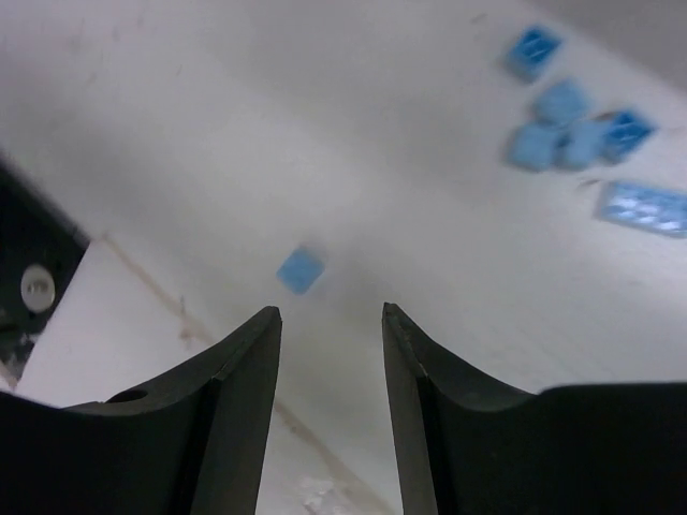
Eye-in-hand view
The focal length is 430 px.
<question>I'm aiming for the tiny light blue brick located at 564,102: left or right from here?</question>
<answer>The lateral correction needed for the tiny light blue brick located at 564,102 is to the right.</answer>
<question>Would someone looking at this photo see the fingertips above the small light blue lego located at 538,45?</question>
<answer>No.</answer>
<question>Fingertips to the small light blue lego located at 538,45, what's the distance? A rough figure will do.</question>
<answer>Measured from the fingertips, the small light blue lego located at 538,45 is 14 cm away.</answer>
